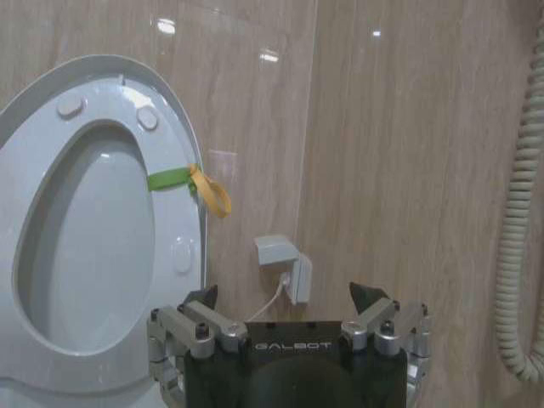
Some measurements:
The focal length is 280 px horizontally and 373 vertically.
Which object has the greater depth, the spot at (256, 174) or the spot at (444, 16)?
the spot at (256, 174)

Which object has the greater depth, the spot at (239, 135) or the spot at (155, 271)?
the spot at (239, 135)

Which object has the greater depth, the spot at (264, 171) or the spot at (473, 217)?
the spot at (264, 171)

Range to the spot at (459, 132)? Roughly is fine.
13 in

